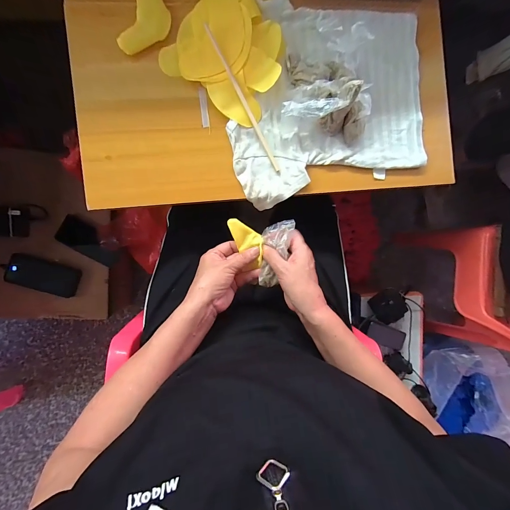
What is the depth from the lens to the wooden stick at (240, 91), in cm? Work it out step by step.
Opposite edges: (205, 23), (278, 172)
Real size parallel to the image plane: about 24.8 cm
Size in the image = sqrt((278 - 205)^2 + (172 - 23)^2) = 166 px
Focal length: about 260 px
Depth = focal length * real size / size in the image = 260 * 24.8 / 166 = 38.8 cm
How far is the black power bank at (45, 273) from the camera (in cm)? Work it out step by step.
Opposite edges: (0, 265), (78, 286)
Real size parallel to the image plane: about 20.2 cm
Size in the image = sqrt((78 - 0)^2 + (286 - 265)^2) = 81 px
Depth = focal length * real size / size in the image = 260 * 20.2 / 81 = 64.8 cm
